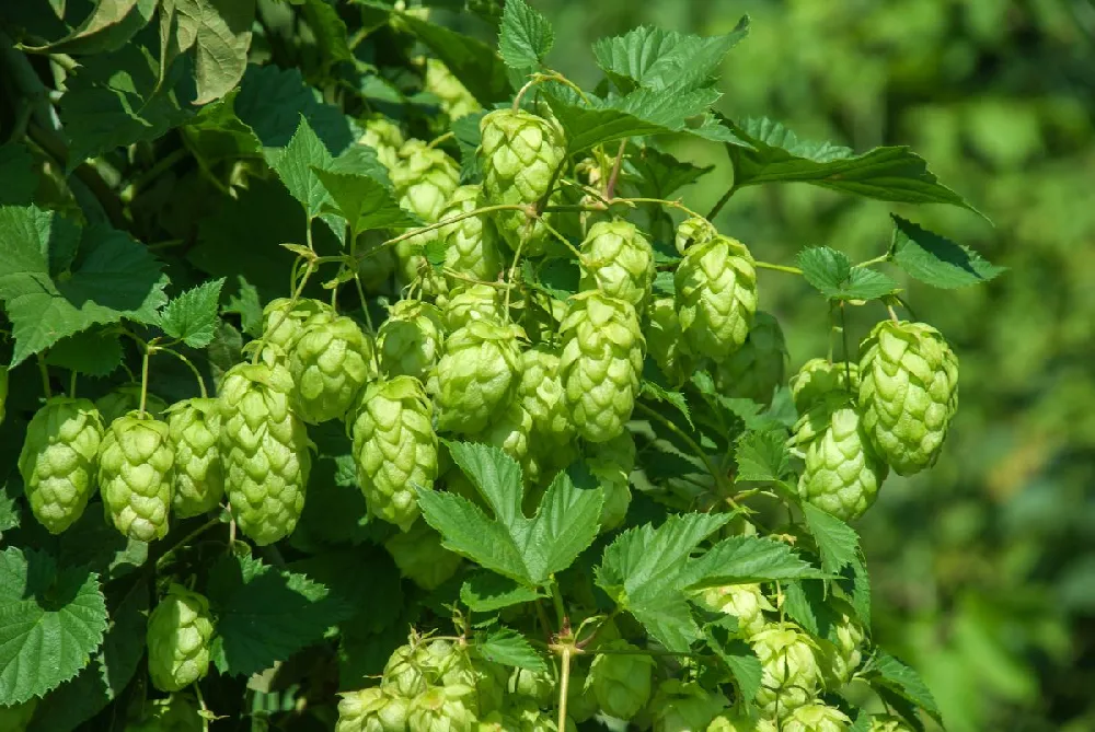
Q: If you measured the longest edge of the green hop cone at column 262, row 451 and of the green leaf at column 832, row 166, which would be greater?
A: the green leaf
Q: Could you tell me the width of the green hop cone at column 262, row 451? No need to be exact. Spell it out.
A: two centimetres
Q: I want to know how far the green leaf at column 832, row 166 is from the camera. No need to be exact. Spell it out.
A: fifty-one centimetres
